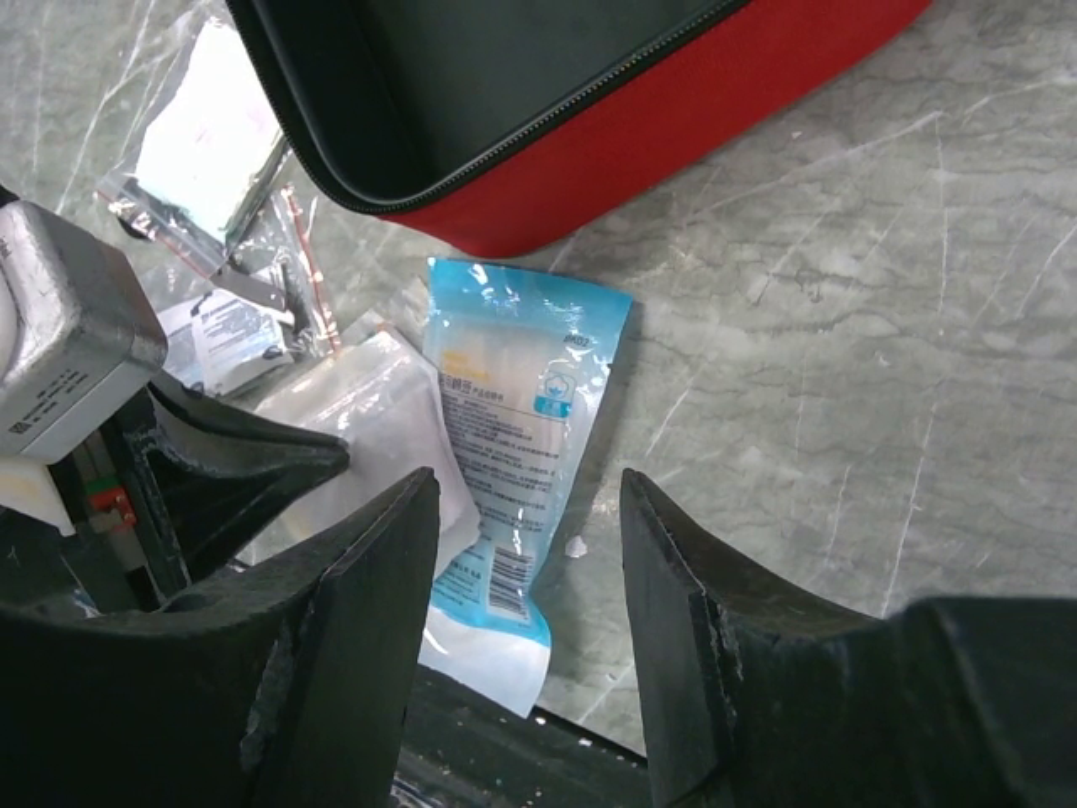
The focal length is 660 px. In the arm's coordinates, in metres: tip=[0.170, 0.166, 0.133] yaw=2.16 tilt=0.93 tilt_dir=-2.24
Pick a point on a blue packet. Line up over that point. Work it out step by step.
Blue packet: at (522, 344)
Spot straight below the gripper: (660, 444)
Error right in the image ≈ -0.055 m
Error up in the image ≈ 0.040 m
Image right, in the arm's axes = (cos(yaw), sin(yaw)) = (cos(2.16), sin(2.16)) = (-0.556, 0.831)
Image up, in the arm's axes = (-sin(yaw), cos(yaw)) = (-0.831, -0.556)
Move = error right · image right + error up · image up = -0.055 · (-0.556, 0.831) + 0.040 · (-0.831, -0.556) = (-0.003, -0.068) m
Goal = tip + move = (0.170, 0.166) + (-0.003, -0.068) = (0.167, 0.098) m
Length of the move = √((-0.003)² + (-0.068)²) = 0.068 m
Lined up to begin with (within 0.02 m)? 0.068 ≥ 0.02, so no
